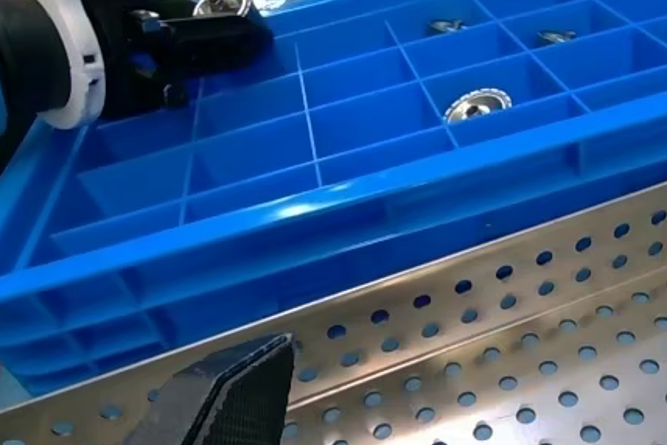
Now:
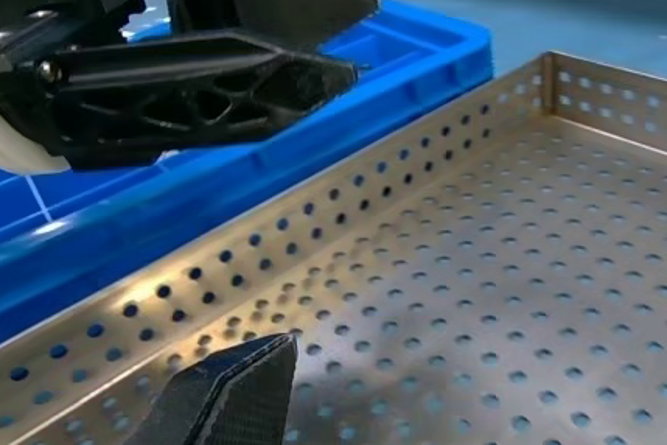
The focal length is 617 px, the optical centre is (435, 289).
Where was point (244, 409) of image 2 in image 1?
on the gripper
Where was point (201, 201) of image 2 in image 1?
[490, 193]
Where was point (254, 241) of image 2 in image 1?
[541, 259]
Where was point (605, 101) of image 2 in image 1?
out of view
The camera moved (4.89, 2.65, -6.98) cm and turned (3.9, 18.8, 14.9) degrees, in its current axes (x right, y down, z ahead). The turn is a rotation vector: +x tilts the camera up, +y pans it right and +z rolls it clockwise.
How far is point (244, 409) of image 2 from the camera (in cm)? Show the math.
In image 1: it moves with the camera, so can't triangulate
Depth by eye: about 7.9 cm
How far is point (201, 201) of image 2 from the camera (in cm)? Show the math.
In image 1: (490, 193)
Lens distortion: small
Corrected for the turn = (490, 193) rotated by (-3.9, -18.8, -14.9) degrees = (265, 249)
Parallax in x = 265 - 201 = 64 px
Pixels from centre = 265 - 435 = -170 px
Depth = (focal length * move right - pixels from centre * move ahead) / parallax = (617 * 4.89 - (-170) * (-6.98)) / 64 = (3017.13 - 1186.6) / 64 = 1830.53 / 64 = 28.6 cm
